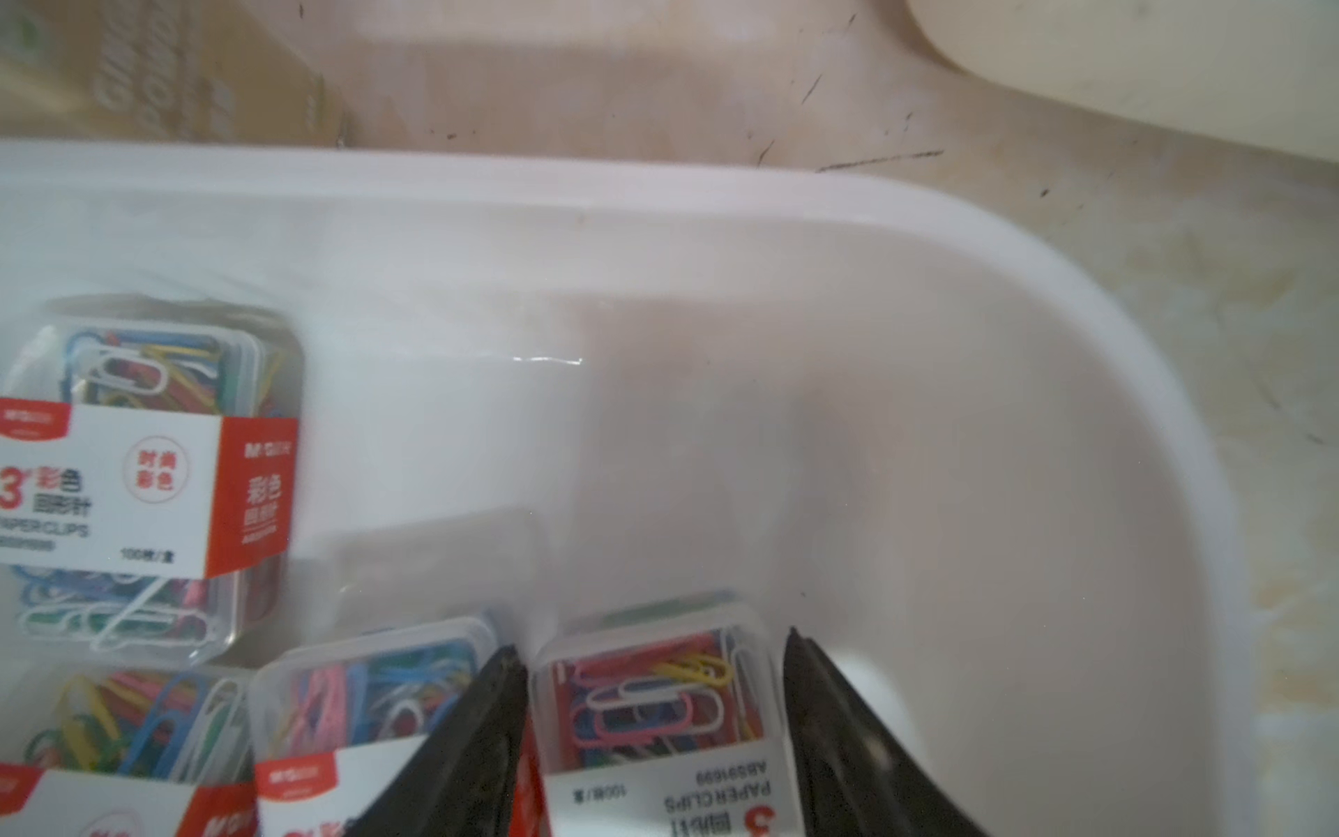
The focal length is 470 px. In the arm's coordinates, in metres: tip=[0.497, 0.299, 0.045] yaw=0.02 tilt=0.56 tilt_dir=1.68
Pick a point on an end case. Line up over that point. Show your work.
End case: pixel (653, 706)
Going straight down, the gripper lands at: (661, 662)
Gap right in the picture ≈ -0.002 m
Gap up in the picture ≈ -0.008 m
Picture right, in the arm's axes = (cos(yaw), sin(yaw)) = (cos(0.02), sin(0.02)) = (1.000, 0.020)
Picture up, in the arm's axes = (-sin(yaw), cos(yaw)) = (-0.020, 1.000)
Move = gap right × picture right + gap up × picture up = -0.002 × (1.000, 0.020) + (-0.008) × (-0.020, 1.000) = (-0.002, -0.008) m
Target = tip + move = (0.497, 0.299) + (-0.002, -0.008) = (0.495, 0.291) m
Distance to move = √((-0.002)² + (-0.008)²) = 0.008 m
Lined up before the move (within 0.02 m)? 0.008 < 0.02, so yes
